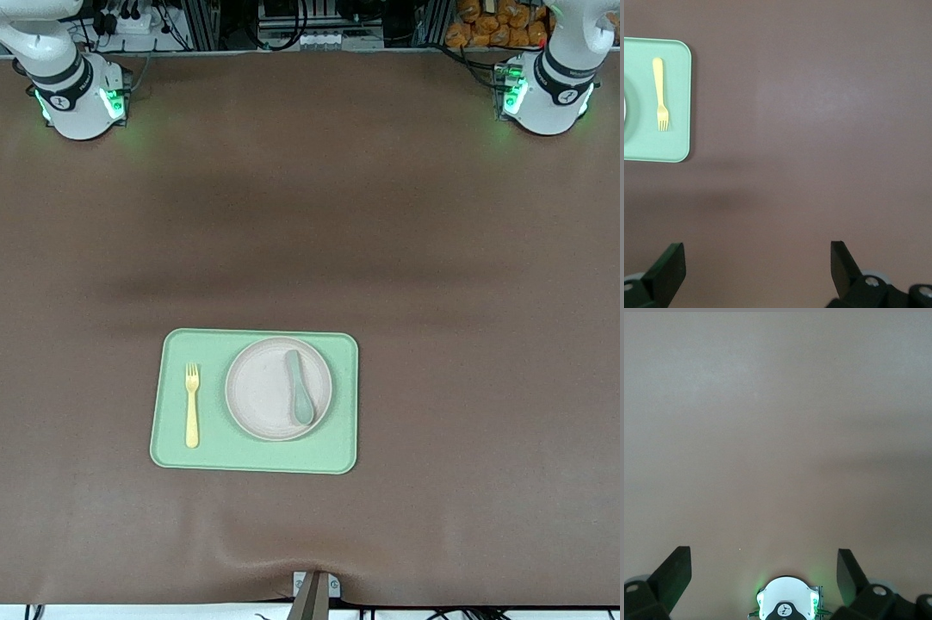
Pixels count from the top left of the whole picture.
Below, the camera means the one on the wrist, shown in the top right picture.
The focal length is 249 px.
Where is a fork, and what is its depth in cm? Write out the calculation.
Location: (661, 93)
Edge pixels: (657, 57), (664, 130)
Apparent span = sqrt((664 - 657)^2 + (130 - 57)^2) = 73 px
Actual span: about 15.9 cm
Distance from the camera = focal length * actual span / apparent span = 249 * 15.9 / 73 = 54.2 cm
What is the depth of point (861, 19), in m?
0.532
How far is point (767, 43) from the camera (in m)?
0.537
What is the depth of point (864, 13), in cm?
53.1
